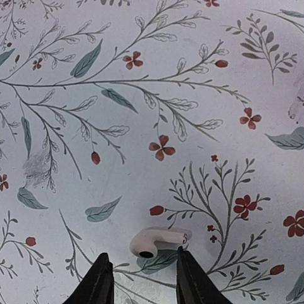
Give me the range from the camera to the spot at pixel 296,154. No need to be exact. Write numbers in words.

Eleven centimetres.

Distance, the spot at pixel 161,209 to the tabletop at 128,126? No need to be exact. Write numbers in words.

Five centimetres.

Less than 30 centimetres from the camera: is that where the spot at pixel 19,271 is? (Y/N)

Y.

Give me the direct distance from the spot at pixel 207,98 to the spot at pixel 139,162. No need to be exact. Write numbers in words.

Five centimetres.

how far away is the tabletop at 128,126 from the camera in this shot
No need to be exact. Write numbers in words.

Thirteen centimetres.

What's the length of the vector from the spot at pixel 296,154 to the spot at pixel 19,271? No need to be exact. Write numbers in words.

Twenty-two centimetres.

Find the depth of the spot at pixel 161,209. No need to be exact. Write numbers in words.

Twelve centimetres.

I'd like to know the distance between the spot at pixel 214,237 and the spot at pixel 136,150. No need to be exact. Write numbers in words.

Seven centimetres.

